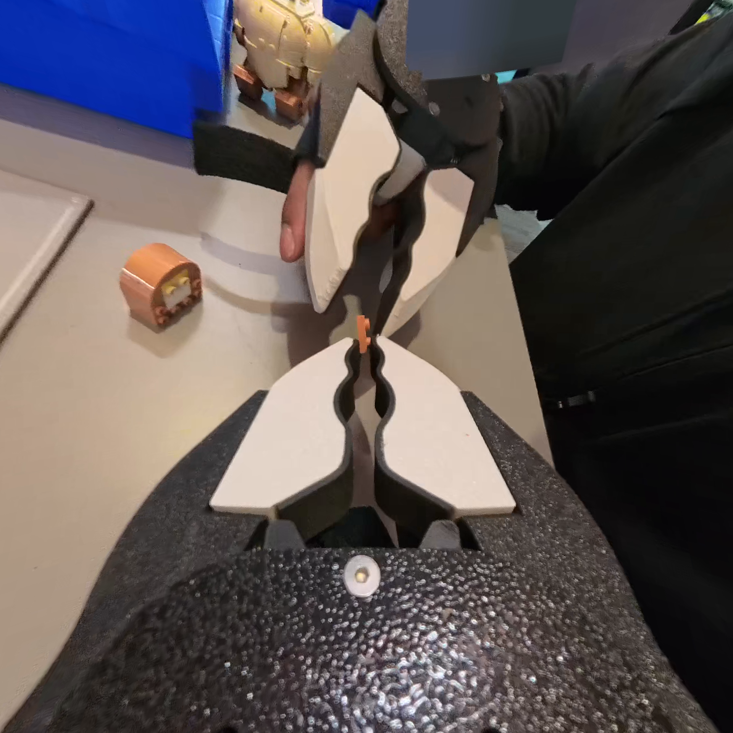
Quick one: depth of pixel x=16, y=473 in millimeters?

roughly 115 millimeters

Roughly how far is pixel x=20, y=315 from pixel x=16, y=473 in the actual scene in millimeters?

roughly 70 millimeters

How far does pixel x=335, y=449 lie from the point of view of this shot in millimeters?

roughly 75 millimeters

